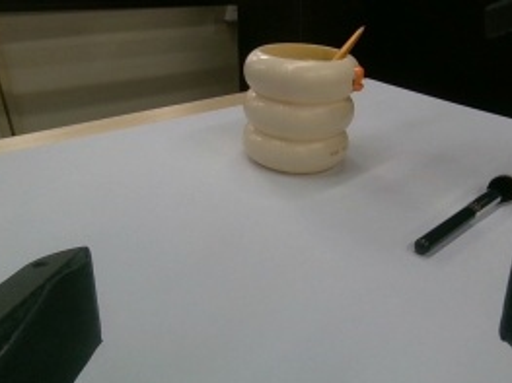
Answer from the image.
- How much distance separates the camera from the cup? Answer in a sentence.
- The camera is separated from the cup by 14.0 in.
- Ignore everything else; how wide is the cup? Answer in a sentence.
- To grasp the cup, the gripper must open about 3.8 in.
